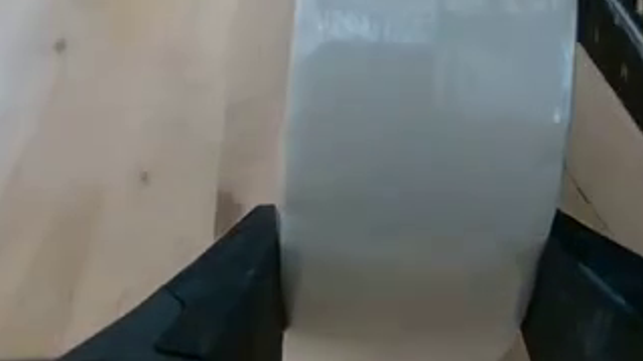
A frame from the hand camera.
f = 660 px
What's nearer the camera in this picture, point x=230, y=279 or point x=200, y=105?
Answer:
point x=230, y=279
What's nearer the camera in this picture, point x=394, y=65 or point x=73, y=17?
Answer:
point x=394, y=65
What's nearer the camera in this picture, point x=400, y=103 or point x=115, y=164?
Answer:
point x=400, y=103
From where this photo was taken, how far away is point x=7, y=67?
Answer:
approximately 346 mm
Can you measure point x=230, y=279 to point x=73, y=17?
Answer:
approximately 351 mm
